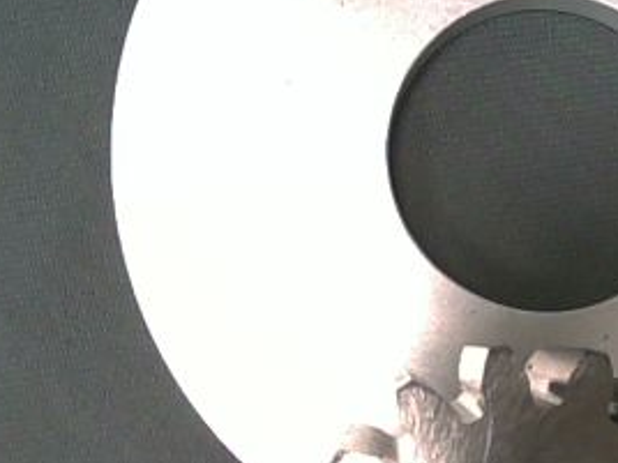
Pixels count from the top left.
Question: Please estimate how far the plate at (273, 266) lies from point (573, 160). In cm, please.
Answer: about 5.1 cm

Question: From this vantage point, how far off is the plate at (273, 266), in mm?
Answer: about 142 mm

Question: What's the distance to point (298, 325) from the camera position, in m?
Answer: about 0.140 m

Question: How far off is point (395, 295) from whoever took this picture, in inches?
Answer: about 5.5 in

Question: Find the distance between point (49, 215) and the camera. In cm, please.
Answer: about 15.2 cm

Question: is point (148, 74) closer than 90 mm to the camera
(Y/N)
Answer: N

